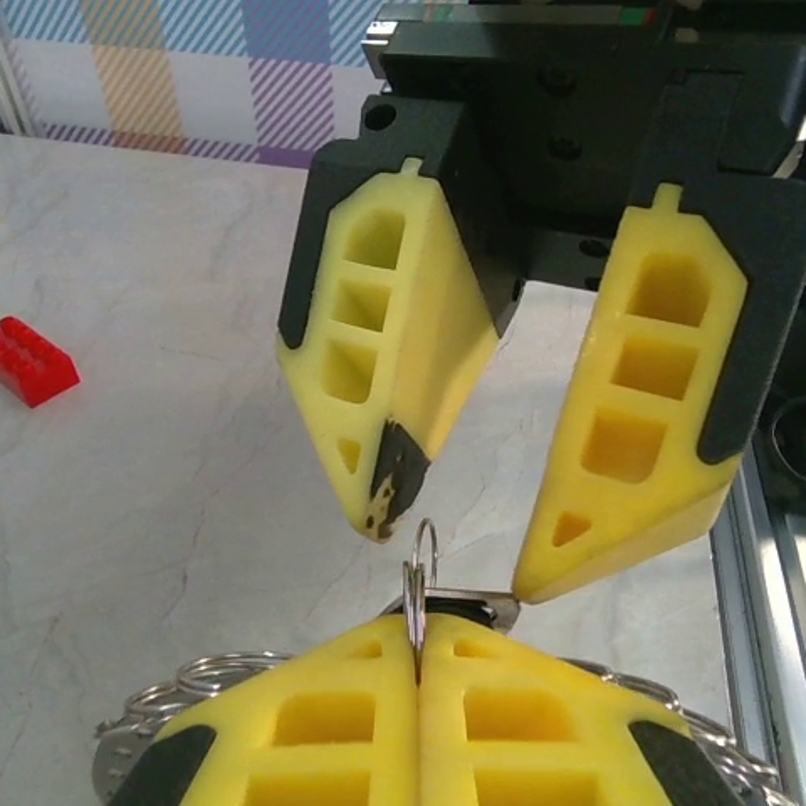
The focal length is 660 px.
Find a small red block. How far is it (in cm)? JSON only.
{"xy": [37, 370], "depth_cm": 37.3}
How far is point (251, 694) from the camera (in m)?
0.070
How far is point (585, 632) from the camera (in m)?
0.281
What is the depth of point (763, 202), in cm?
8.9
